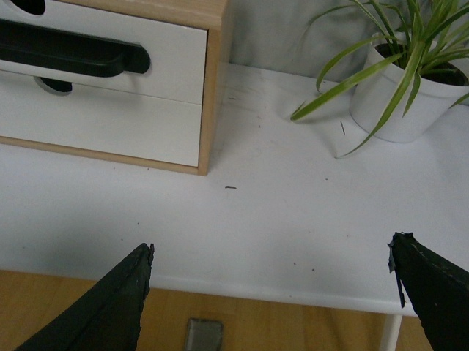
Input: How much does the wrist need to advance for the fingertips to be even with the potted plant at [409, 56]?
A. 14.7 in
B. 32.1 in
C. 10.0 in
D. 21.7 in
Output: A.
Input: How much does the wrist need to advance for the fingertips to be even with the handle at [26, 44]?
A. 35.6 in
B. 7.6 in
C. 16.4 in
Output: B.
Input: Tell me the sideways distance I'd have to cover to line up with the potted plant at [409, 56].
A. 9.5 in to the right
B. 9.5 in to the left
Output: A.
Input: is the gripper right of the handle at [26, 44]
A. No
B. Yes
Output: B.
